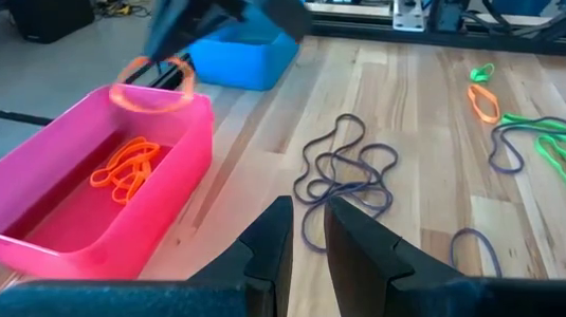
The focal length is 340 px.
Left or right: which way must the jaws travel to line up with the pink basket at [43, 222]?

Left.

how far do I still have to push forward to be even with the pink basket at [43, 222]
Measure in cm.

15.7 centimeters.

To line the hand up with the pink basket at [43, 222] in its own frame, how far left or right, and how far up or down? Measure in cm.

21.4 centimeters left; 10.0 centimeters down.

